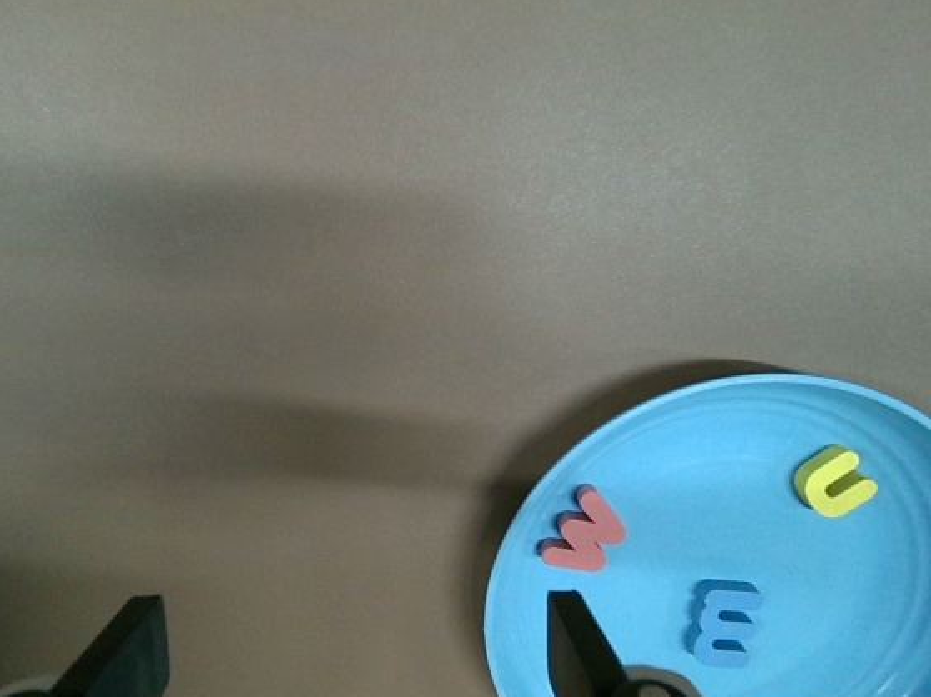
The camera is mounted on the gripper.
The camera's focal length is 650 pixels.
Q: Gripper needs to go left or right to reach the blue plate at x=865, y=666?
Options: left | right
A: right
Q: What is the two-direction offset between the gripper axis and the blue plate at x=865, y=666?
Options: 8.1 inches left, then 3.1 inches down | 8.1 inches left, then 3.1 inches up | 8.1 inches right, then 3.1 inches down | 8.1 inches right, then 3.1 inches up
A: 8.1 inches right, then 3.1 inches down
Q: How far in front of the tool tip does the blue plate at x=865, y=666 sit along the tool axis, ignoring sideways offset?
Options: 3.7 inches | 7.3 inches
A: 3.7 inches
